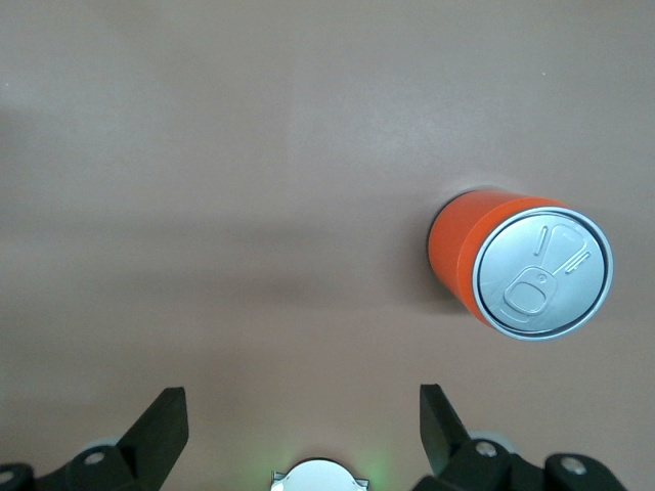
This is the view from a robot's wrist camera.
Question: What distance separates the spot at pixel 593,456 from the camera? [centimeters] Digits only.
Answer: 73.3

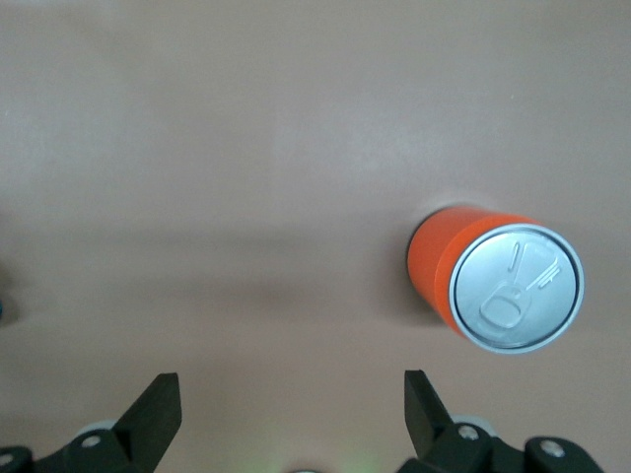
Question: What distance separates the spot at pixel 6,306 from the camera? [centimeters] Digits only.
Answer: 70.0

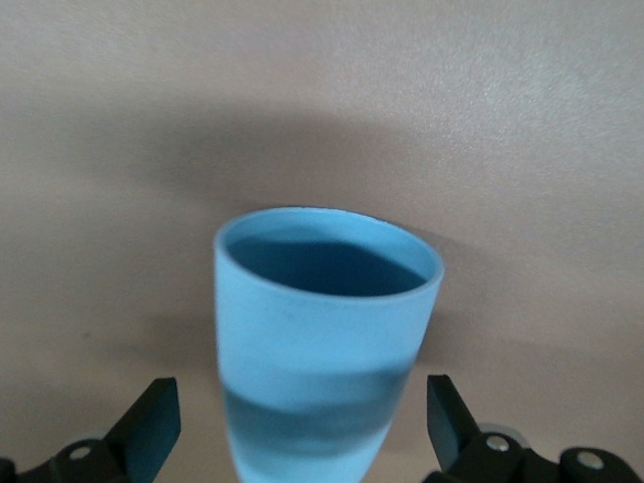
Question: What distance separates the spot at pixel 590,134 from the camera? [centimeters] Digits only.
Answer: 15.2

